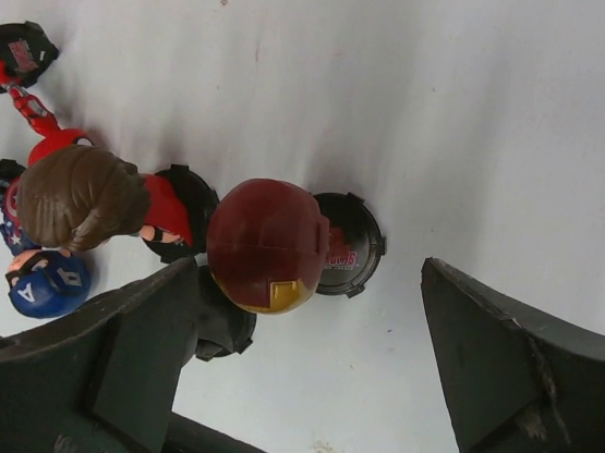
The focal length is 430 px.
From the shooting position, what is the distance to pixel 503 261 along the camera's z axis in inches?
7.96

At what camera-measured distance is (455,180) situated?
0.675 feet

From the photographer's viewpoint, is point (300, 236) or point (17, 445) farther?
point (300, 236)

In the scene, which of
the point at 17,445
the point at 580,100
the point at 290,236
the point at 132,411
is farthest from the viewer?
the point at 580,100

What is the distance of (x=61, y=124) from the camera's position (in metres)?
0.280

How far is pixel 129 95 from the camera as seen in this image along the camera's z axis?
26.2 cm

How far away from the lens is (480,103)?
199 millimetres

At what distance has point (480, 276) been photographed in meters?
0.206

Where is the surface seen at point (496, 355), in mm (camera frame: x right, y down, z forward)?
(41, 27, 88)

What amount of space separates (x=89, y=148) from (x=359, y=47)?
13.6 centimetres

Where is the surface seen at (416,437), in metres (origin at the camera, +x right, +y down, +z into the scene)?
(0.061, 0.111, 0.224)

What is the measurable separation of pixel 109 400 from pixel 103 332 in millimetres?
14

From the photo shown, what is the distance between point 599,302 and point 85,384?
8.20 inches

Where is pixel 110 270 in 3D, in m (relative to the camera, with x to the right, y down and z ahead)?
(-0.124, 0.028, 0.278)

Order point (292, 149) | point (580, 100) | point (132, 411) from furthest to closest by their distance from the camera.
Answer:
1. point (292, 149)
2. point (580, 100)
3. point (132, 411)

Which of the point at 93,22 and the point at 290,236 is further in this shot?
the point at 93,22

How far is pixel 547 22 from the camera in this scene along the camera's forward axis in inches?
7.34

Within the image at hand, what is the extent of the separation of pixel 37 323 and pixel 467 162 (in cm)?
29.8

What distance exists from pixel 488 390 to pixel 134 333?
0.264 ft

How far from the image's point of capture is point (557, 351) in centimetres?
7.0

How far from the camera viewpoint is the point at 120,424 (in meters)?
0.092

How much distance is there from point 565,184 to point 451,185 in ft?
0.163
